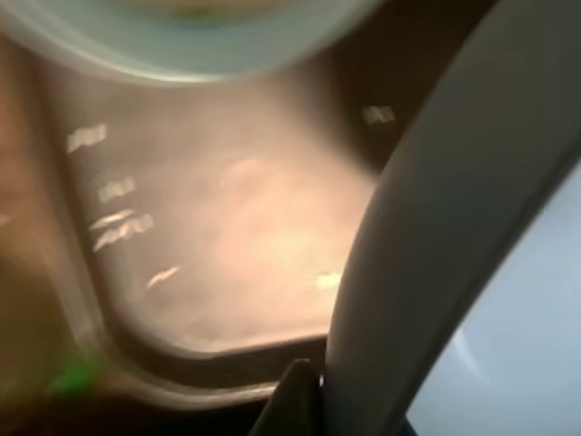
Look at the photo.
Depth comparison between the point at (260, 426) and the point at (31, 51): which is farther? I think the point at (31, 51).
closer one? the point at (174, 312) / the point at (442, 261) That would be the point at (442, 261).
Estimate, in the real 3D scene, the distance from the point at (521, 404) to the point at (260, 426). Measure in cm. They're about 8.3 cm apart.
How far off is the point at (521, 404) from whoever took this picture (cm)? About 12.6 cm from the camera.
